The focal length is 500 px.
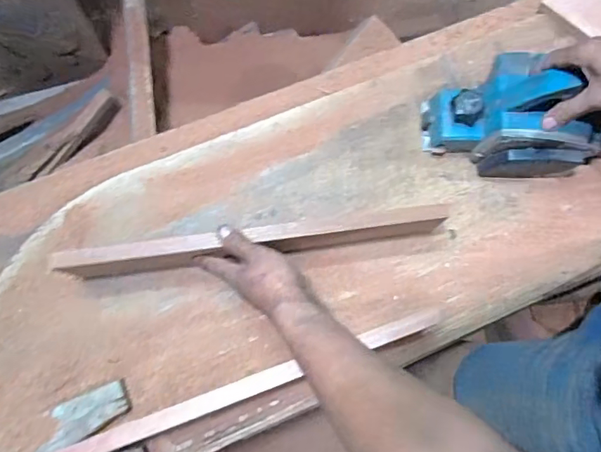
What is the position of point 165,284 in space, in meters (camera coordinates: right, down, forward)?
(-0.176, 0.075, 0.662)

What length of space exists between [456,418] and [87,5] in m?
1.066

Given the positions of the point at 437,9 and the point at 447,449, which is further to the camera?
the point at 437,9

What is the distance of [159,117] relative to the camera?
1.014 metres

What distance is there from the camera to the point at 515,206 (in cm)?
68.6

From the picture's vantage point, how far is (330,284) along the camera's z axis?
0.660m

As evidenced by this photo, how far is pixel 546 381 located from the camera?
54.5 centimetres

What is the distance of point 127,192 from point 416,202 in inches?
15.66

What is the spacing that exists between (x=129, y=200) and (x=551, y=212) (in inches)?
22.68

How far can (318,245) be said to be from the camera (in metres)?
0.673

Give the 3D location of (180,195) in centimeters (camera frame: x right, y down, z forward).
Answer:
(-16.3, -4.2, 68.5)

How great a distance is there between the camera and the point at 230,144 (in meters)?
0.706

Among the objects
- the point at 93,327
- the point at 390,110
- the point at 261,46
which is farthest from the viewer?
the point at 261,46

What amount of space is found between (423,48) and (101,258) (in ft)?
1.784

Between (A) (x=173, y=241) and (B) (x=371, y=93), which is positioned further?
(B) (x=371, y=93)

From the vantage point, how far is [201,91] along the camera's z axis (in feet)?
3.505

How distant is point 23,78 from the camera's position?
153.3 centimetres

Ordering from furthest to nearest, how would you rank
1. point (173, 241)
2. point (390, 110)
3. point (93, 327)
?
point (390, 110) > point (93, 327) > point (173, 241)

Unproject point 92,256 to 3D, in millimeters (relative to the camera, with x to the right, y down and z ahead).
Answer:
(-235, 33, 575)

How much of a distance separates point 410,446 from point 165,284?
0.415 meters

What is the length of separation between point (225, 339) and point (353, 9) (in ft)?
4.933

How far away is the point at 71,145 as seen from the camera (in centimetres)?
95.3
